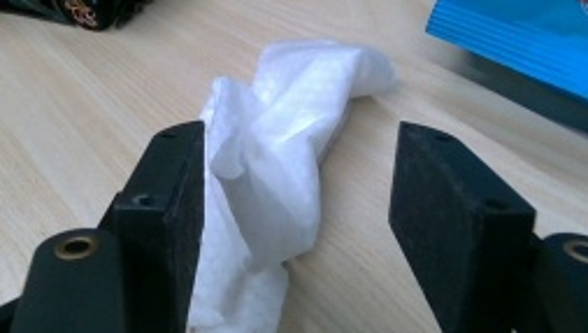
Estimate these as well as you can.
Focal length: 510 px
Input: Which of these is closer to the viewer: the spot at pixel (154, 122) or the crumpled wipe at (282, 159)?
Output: the crumpled wipe at (282, 159)
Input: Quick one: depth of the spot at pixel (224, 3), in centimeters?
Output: about 21.8 cm
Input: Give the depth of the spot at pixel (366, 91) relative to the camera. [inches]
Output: about 6.7 in
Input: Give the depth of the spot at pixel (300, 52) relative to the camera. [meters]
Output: about 0.164 m
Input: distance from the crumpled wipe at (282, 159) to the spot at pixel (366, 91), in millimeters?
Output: about 41 mm
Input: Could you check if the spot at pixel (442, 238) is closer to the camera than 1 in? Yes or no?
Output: no
